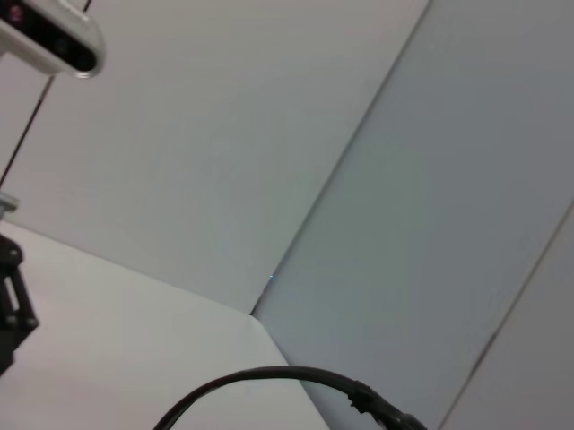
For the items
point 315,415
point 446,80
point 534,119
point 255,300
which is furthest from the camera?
point 255,300

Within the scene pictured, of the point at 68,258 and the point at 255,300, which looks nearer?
the point at 68,258

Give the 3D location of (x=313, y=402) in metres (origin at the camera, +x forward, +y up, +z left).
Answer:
(0.696, -0.238, -0.026)

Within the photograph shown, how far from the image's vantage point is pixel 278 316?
82.4cm

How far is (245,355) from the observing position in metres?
0.70

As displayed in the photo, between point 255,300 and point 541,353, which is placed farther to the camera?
point 255,300

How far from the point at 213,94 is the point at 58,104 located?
192mm

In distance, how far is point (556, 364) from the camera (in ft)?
1.57

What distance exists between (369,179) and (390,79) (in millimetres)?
165

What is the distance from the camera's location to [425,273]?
632 millimetres

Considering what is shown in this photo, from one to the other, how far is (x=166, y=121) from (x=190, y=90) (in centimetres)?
5.2

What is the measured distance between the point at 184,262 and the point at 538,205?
48.4 cm

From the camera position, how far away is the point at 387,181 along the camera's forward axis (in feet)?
2.43

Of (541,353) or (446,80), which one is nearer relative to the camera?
(541,353)

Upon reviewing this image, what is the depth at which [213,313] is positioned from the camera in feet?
2.57

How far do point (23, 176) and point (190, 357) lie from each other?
31.0 cm

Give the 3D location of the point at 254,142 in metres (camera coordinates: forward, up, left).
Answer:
(0.780, 0.106, 0.056)

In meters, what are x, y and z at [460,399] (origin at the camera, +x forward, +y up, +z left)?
(0.541, -0.182, -0.165)

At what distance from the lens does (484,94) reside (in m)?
0.66

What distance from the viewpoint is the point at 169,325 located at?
0.66m

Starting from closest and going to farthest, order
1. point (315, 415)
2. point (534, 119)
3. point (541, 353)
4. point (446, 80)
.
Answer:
point (541, 353) < point (534, 119) < point (315, 415) < point (446, 80)

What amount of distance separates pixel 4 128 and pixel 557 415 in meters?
0.66

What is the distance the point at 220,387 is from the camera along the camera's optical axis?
0.57 meters
